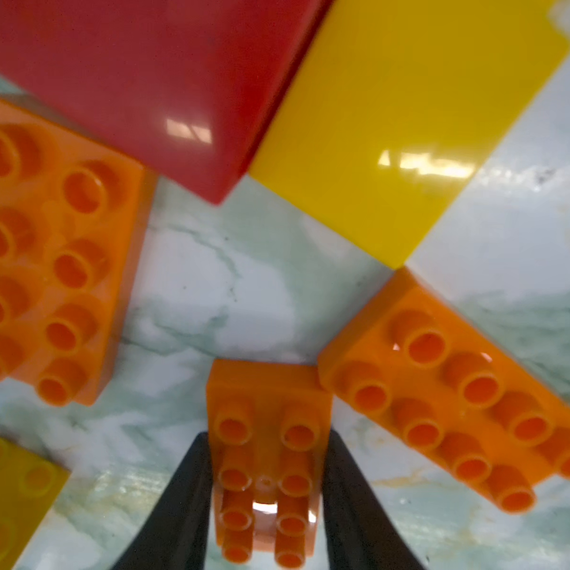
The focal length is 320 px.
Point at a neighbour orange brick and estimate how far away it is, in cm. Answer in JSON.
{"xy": [456, 395], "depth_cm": 7.2}
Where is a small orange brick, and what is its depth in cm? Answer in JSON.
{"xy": [266, 469], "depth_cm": 8.5}
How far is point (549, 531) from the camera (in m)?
0.103
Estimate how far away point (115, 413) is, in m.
0.098
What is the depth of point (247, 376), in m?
0.079
